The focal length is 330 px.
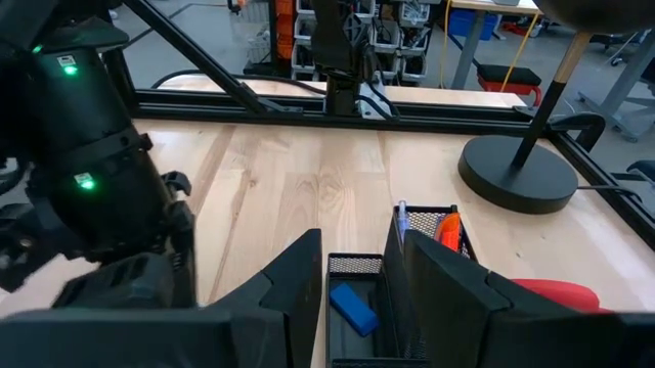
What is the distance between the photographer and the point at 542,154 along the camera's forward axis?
18.83 inches

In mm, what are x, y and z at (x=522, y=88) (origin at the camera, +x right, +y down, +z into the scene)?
(1241, -621, 2108)

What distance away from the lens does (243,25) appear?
3.14 metres

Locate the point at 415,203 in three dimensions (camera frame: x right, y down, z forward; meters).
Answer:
(0.110, 0.024, 0.425)

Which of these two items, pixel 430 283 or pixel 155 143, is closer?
pixel 430 283

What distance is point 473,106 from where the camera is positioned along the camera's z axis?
23.68 inches

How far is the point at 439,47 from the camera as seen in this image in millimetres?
3030

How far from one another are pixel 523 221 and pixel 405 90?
0.37m

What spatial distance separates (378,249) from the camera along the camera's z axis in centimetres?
36.3

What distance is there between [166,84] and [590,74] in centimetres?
369.9

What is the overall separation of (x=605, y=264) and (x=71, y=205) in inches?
19.35

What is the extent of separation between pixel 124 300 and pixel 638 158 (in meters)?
2.74

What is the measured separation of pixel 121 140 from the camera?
0.624 ft

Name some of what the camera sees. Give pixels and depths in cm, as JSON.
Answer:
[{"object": "orange pen", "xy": [447, 230], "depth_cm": 24.2}, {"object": "blue block", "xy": [353, 308], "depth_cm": 29.8}]

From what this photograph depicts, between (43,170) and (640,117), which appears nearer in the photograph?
(43,170)

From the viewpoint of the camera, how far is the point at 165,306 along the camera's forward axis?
157 millimetres

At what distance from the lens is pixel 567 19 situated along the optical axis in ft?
1.08

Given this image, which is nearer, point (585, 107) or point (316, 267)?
point (316, 267)
